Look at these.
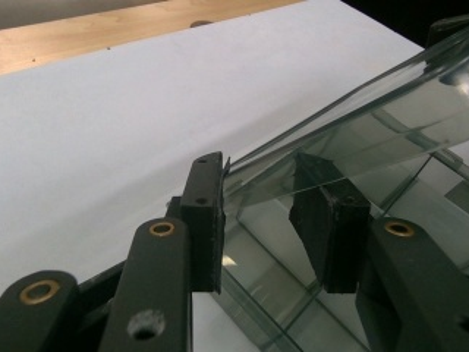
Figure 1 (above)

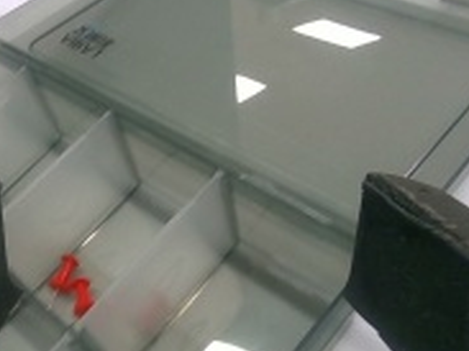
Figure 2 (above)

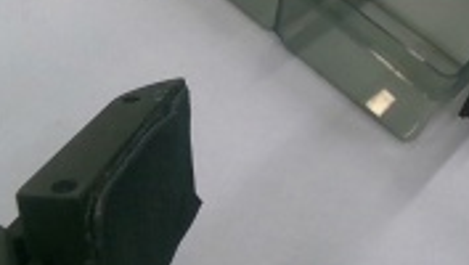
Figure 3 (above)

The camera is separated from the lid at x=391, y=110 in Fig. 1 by 6.8 cm.
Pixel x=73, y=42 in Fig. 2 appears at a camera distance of 28.1 cm.
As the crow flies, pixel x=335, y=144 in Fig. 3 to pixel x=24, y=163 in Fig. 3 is 9.5 cm.
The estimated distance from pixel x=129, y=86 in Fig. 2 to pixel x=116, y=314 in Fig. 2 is 13.2 cm.
